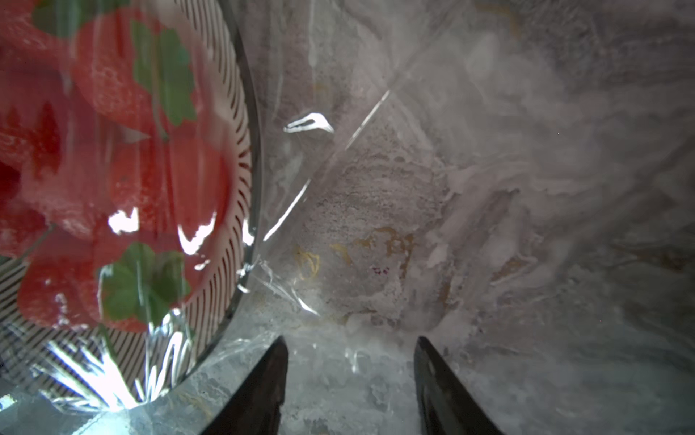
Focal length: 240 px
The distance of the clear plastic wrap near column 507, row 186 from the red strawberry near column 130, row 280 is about 5.8 inches.
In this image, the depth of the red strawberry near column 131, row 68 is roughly 3.3 inches.
